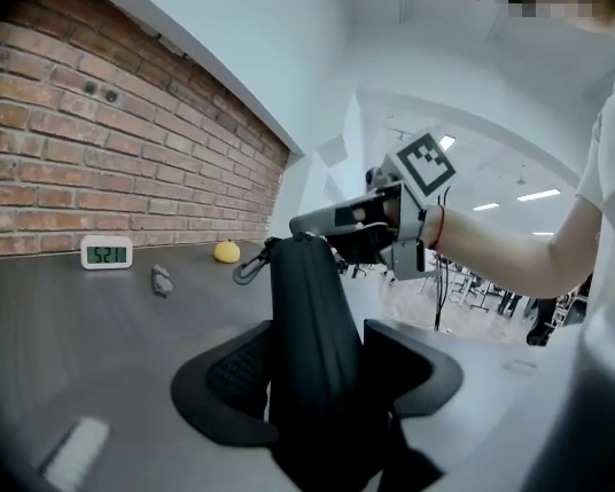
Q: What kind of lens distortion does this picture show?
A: Wide-angle fisheye distortion
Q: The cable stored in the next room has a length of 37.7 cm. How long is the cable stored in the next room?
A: 37.7 cm
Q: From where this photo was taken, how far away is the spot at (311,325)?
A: Approx. 9.3cm.
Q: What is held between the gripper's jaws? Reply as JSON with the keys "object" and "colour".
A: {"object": "long fabric-like item, possibly a folded umbrella or pouch", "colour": "black"}
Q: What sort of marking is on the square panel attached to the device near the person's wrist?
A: A black-and-white fiducial marker
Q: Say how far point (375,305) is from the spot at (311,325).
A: Approx. 58.0cm.
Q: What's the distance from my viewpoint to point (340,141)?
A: Approx. 112.8cm.
